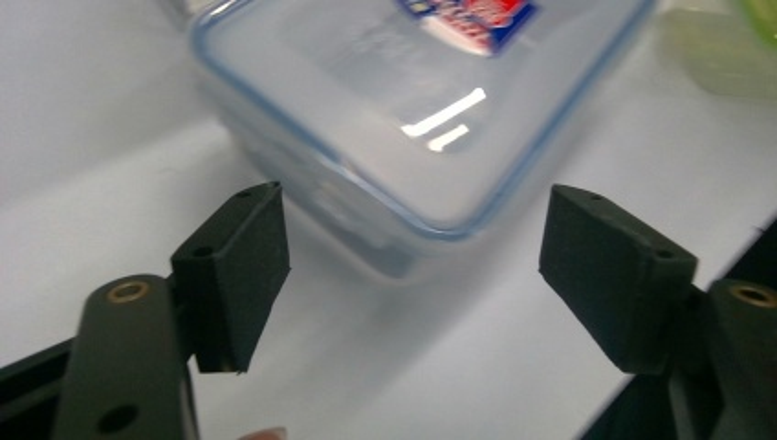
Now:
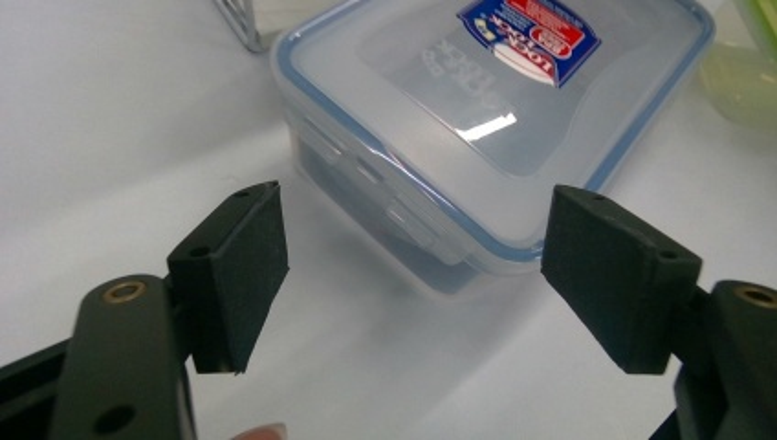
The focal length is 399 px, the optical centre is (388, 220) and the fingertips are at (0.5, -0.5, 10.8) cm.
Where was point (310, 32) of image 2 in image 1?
[224, 13]
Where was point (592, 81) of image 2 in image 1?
[531, 50]
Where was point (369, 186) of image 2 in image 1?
[296, 173]
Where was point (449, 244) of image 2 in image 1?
[375, 228]
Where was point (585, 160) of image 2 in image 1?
[522, 128]
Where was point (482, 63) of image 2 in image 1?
[410, 37]
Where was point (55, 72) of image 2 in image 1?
out of view
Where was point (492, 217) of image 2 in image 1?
[418, 198]
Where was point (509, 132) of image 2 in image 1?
[440, 108]
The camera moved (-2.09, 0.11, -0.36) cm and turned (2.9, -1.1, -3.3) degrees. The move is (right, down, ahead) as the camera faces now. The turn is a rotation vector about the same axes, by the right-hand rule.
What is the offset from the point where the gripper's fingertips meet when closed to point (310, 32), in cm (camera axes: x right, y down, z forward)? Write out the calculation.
Same point in image 1: (224, 13)
Lens distortion: small
Corrected for the turn = (224, 13) rotated by (-2.9, 1.1, 3.3) degrees = (248, 31)
Shift in x = 248 − 310 = -62 px
Pixels from centre = 248 − 388 = -140 px
Depth = (focal length × move right − pixels from centre × move ahead) / shift = (399 × (-2.09) − (-140) × (-0.36)) / (-62) = (-833.91 − 50.4) / (-62) = -884.31 / (-62) = 14.3 cm
Right of the camera = (x − centre x) × depth / focal length = (310 − 388) × 14.3 / 399 = -2.8 cm
Down from the camera = (y − centre y) × depth / focal length = (32 − 220) × 14.3 / 399 = -6.7 cm
From the fingertips = (right, down, depth) − fingertips = (-2.8, -6.7, 14.3) − (0.5, -0.5, 10.8) = (-3.3, -6.2, 3.5) cm
Would closing now pinch that exact spot? no
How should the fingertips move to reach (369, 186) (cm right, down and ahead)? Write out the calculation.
Same point in image 1: (296, 173)
Lens distortion: small
Corrected for the turn = (296, 173) rotated by (-2.9, 1.1, 3.3) degrees = (307, 189)
Shift in x = 307 − 369 = -62 px
Pixels from centre = 307 − 388 = -81 px
Depth = (focal length × move right − pixels from centre × move ahead) / shift = (399 × (-2.09) − (-81) × (-0.36)) / (-62) = (-833.91 − 29.16) / (-62) = -863.07 / (-62) = 13.9 cm
Right of the camera = (x − centre x) × depth / focal length = (369 − 388) × 13.9 / 399 = -0.7 cm
Down from the camera = (y − centre y) × depth / focal length = (186 − 220) × 13.9 / 399 = -1.2 cm
From the fingertips = (right, down, depth) − fingertips = (-0.7, -1.2, 13.9) − (0.5, -0.5, 10.8) = (-1.2, -0.7, 3.1) cm
Would closing now pinch that exact spot? no
